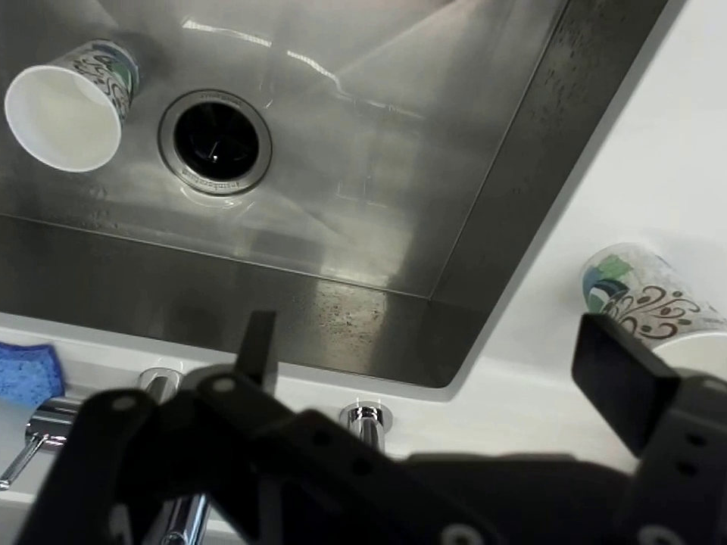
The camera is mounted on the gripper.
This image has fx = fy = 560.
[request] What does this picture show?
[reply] A black robot gripper is seen above a stainless steel sink with a patterned paper cup lying in it, while another similar cup is on the white counter to the right and a blue sponge sits near the chrome fixtures.
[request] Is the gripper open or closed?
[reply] The gripper is open, with its two black fingers spread apart.
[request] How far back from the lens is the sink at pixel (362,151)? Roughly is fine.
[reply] Depth: 59 centimetres.
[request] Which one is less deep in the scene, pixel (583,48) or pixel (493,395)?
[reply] Going with pixel (583,48).
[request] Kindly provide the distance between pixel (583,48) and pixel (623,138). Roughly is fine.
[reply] Best guess: 11 centimetres.
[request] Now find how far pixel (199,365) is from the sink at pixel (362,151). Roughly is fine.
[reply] Close to 28 centimetres.
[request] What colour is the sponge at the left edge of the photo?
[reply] The sponge is blue.
